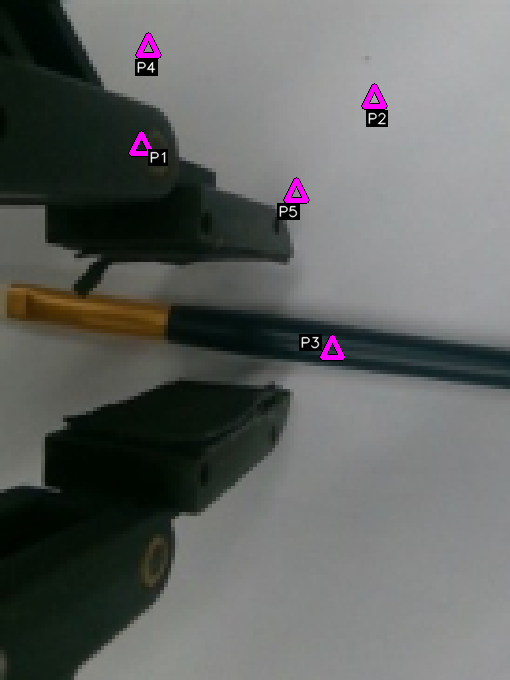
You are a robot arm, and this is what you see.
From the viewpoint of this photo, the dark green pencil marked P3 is 107 mm away.
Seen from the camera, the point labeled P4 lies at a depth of 112 mm.
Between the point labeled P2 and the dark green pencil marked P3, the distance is 49 mm.
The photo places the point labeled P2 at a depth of 104 mm.
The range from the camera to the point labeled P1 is 64 mm.
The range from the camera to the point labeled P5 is 109 mm.
